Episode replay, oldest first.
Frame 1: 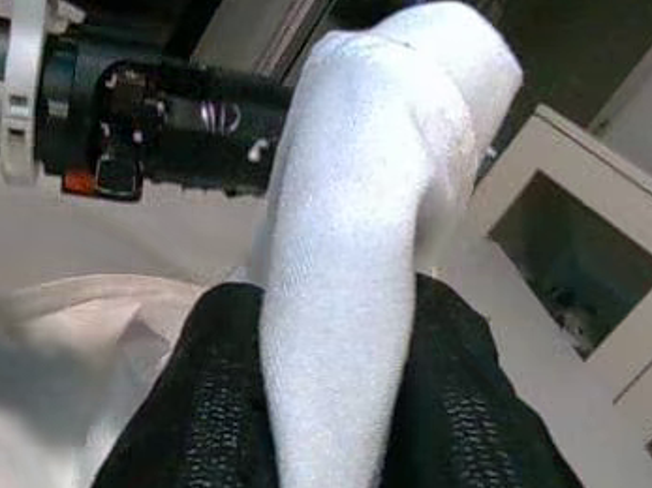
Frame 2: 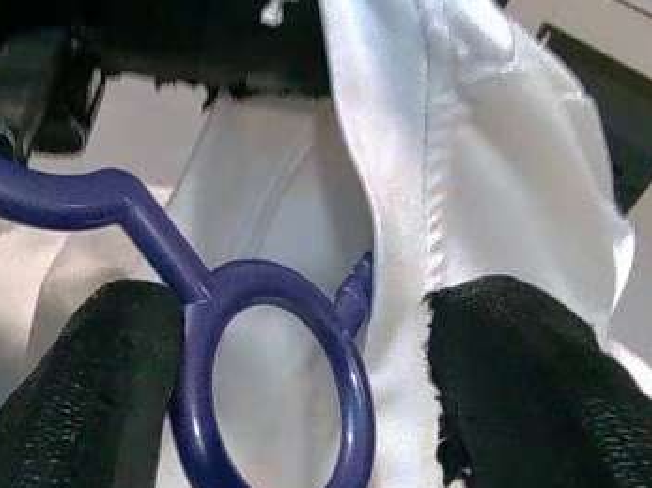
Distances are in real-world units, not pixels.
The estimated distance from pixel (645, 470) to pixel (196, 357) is 5.6 cm.
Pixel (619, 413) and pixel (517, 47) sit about 11.4 cm from each other.
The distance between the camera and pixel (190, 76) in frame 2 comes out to 16.4 cm.
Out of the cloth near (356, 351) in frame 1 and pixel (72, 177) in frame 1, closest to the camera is the cloth near (356, 351) in frame 1.
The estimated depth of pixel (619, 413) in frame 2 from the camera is 7.1 cm.
